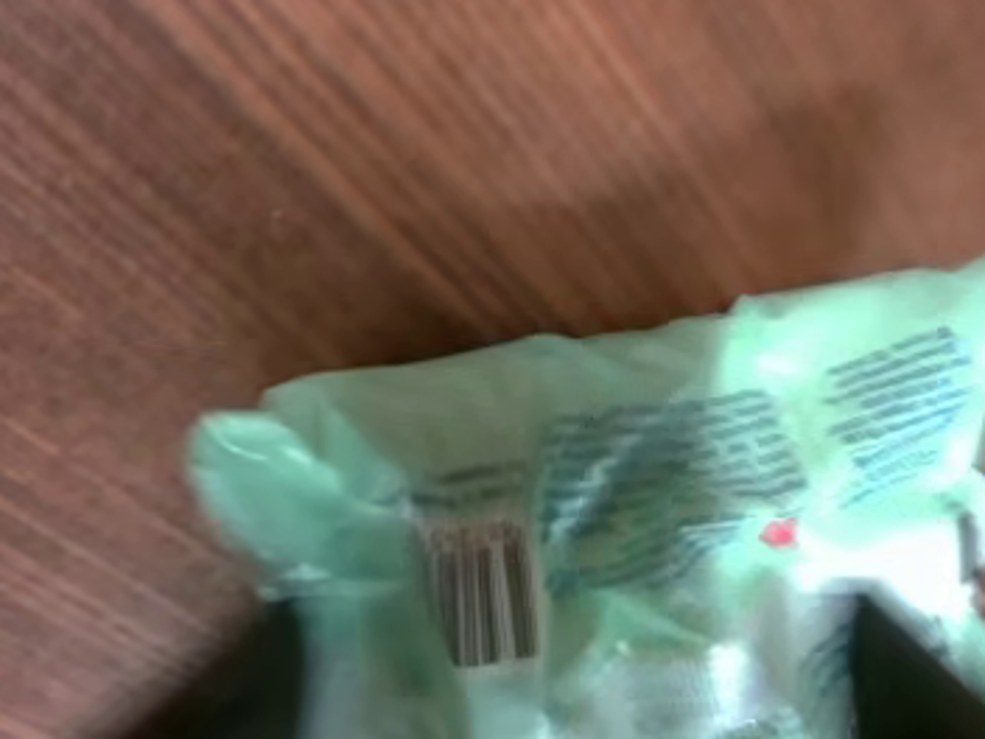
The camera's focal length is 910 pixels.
How should I move, left or right, to get my gripper in line with the printed barcode located at x=477, y=552?

From what I can see, left.

how far till the fingertips are even with the green packet located at x=569, y=527

1.1 cm ahead.

how much sideways and how much vertical for the gripper to target the green packet located at x=569, y=527

Go 0.1 cm left and 0.4 cm up.

How far do you have to raise or lower the gripper, in its own frame, to point straight at the printed barcode located at x=477, y=552?

0.4 cm up in the tool frame.

How far ahead of your fingertips is the printed barcode located at x=477, y=552, counting only the way the gripper faces?

0.7 cm or so.

